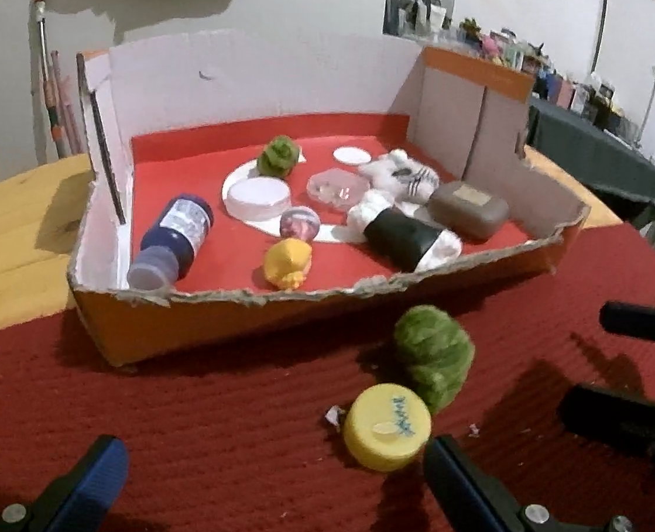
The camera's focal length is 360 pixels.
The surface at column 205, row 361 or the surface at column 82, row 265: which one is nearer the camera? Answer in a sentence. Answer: Between the surface at column 205, row 361 and the surface at column 82, row 265, the one more in the foreground is the surface at column 82, row 265.
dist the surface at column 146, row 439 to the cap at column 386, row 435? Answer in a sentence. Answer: Taking depth into account, the surface at column 146, row 439 and the cap at column 386, row 435 are 3.5 inches apart.
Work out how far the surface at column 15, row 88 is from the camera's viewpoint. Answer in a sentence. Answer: The surface at column 15, row 88 sits 31.5 inches from the camera.
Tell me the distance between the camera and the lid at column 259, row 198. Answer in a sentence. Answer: The lid at column 259, row 198 is at a depth of 8.6 inches.
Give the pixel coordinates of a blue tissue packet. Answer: No blue tissue packet in view, so I can't say.
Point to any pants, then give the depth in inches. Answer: This photo doesn't show any pants.
